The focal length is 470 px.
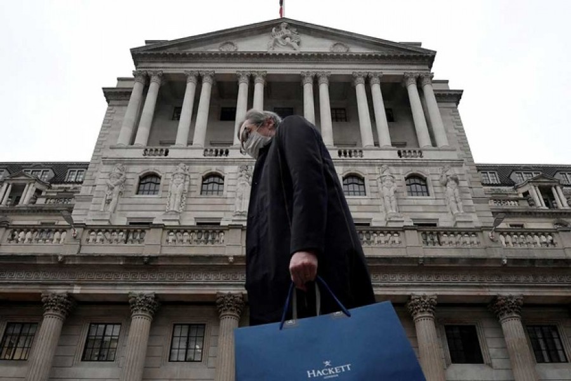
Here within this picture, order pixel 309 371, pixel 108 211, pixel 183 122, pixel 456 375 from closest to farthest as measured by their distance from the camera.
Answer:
1. pixel 309 371
2. pixel 456 375
3. pixel 108 211
4. pixel 183 122

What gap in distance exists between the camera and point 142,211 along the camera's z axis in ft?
87.2

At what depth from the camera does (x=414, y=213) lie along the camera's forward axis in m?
26.8

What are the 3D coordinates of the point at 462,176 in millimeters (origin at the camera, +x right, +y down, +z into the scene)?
(10775, -871, 28500)

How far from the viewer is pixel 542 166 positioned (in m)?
56.1

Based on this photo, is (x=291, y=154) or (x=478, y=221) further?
(x=478, y=221)

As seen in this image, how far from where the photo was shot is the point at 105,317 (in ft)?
68.6

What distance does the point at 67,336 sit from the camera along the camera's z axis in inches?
801

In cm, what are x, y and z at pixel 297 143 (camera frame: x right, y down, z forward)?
(11, -45, 446)

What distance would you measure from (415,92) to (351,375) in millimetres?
32558

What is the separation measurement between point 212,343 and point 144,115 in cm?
1767

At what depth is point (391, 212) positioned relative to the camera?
2614cm

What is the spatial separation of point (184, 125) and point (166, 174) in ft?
15.1

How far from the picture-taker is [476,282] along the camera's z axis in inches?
813

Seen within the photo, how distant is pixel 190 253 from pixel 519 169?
1807 inches

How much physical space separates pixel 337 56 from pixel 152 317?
77.6ft

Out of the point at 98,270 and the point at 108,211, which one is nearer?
the point at 98,270

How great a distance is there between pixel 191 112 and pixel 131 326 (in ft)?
55.2

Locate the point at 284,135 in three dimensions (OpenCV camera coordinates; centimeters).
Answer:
(-1, -55, 469)

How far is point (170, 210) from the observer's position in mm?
26109

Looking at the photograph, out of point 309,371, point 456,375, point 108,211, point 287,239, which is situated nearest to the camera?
point 309,371

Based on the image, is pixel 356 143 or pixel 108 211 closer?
pixel 108 211

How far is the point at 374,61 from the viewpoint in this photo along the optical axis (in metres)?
35.2
